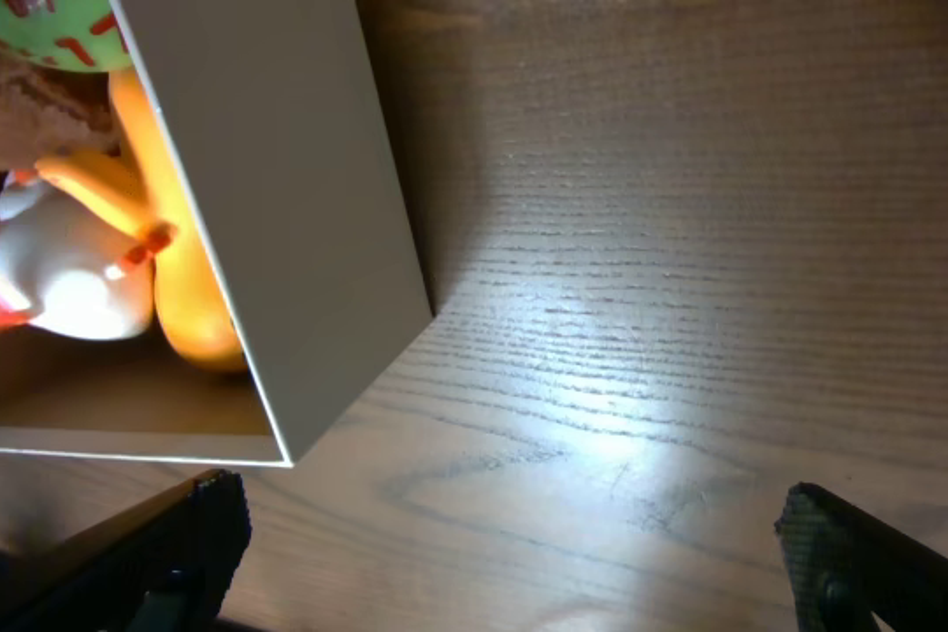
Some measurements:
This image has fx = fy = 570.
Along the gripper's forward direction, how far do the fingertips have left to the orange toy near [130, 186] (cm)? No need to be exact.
12 cm
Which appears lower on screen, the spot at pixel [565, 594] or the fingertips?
The spot at pixel [565, 594]
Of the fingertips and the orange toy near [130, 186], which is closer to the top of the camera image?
The orange toy near [130, 186]
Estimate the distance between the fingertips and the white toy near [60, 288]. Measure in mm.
187 mm
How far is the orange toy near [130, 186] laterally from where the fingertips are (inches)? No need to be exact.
Left: 5 in
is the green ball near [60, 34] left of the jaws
Yes
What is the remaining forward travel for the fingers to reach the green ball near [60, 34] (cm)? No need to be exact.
9 cm
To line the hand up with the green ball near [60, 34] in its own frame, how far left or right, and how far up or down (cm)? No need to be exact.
Left: 11 cm / up: 8 cm
